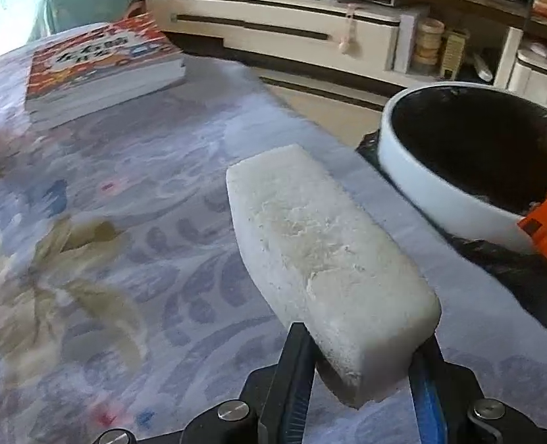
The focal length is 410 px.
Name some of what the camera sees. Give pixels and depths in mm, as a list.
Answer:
- floral table (27, 253): 215 mm

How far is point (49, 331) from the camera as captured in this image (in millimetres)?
178

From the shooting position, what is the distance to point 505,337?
16.5 centimetres

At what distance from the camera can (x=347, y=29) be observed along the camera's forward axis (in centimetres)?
127.1

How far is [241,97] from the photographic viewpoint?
1.112 ft

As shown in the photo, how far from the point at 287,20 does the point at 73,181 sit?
130.9 centimetres

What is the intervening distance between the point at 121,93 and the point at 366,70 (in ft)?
3.83

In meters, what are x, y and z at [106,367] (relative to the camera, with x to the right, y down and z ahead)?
(-0.079, 0.064, 0.167)

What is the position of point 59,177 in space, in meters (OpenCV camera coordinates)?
(-0.161, -0.033, 0.272)

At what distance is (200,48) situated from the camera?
5.334ft

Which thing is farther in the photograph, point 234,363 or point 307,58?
point 307,58

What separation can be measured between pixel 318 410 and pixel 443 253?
0.355ft

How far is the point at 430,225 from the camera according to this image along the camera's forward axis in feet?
0.71

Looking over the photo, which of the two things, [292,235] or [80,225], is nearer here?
[292,235]

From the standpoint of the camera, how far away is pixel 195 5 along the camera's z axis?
1.50 m

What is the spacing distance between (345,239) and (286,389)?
0.04 metres

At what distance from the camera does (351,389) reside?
9.7cm

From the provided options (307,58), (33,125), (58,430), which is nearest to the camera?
(58,430)
